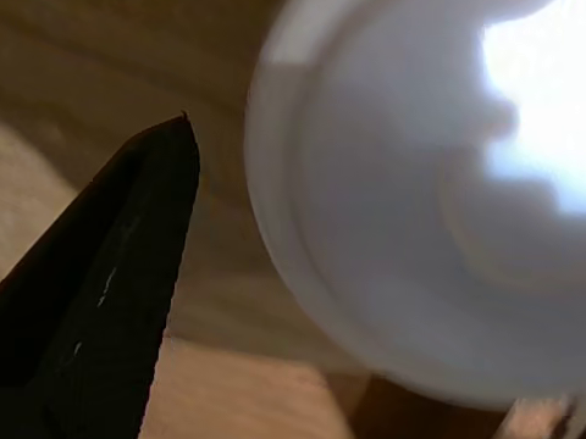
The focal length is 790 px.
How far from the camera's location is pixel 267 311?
7.33 inches

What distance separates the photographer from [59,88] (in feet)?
0.53

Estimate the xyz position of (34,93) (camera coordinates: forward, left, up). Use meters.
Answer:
(0.163, 0.050, 0.025)

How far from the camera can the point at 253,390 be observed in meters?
0.34

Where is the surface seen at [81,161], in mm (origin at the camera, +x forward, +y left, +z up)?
(171, 43, 12)

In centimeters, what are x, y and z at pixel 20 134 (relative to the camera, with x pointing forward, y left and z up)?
(16.8, 5.5, 1.8)

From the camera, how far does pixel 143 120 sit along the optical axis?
16.4 centimetres

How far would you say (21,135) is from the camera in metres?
0.17

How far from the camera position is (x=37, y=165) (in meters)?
0.17

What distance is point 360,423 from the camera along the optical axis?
338mm

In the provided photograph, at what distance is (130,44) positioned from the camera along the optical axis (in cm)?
15.6

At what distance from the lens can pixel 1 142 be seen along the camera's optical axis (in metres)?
0.17
